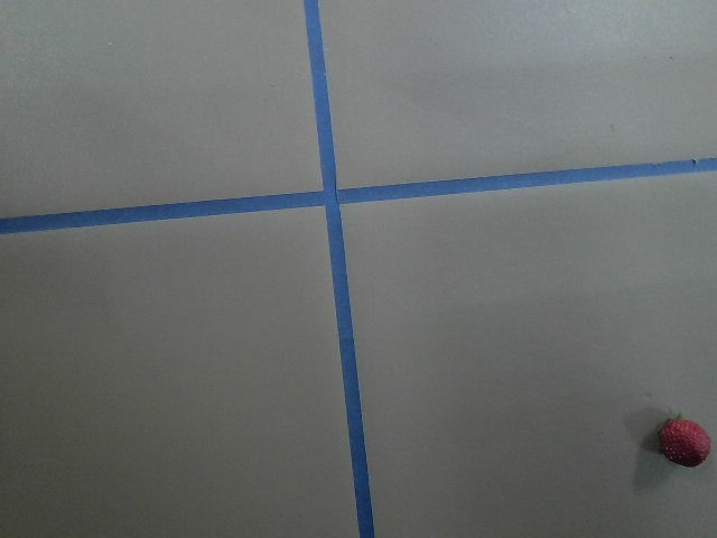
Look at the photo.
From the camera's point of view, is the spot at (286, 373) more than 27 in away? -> no
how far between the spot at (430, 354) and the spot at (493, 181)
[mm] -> 126
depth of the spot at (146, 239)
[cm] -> 33.3
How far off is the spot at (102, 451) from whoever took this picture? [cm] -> 32.4
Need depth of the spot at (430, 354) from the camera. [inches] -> 13.7
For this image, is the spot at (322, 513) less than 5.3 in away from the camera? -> no
